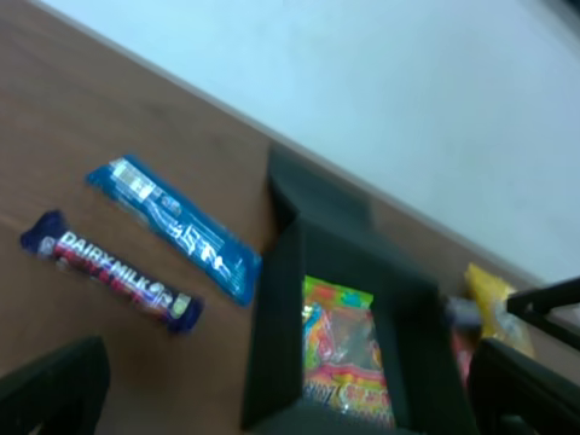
The blue packet at (203, 241) lies at roughly 363 mm from the camera.
